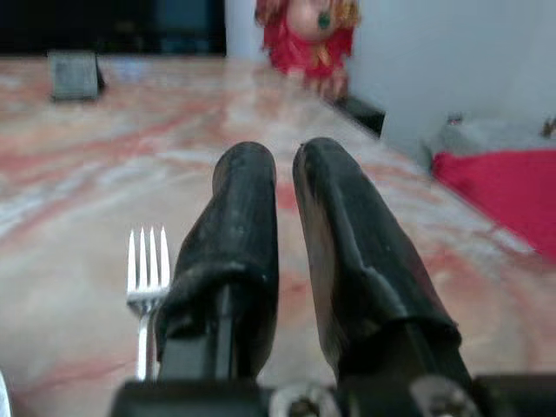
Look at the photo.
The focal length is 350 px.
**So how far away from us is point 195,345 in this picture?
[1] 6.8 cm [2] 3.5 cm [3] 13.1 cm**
1

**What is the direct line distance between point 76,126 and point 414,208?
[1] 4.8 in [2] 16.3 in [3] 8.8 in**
2

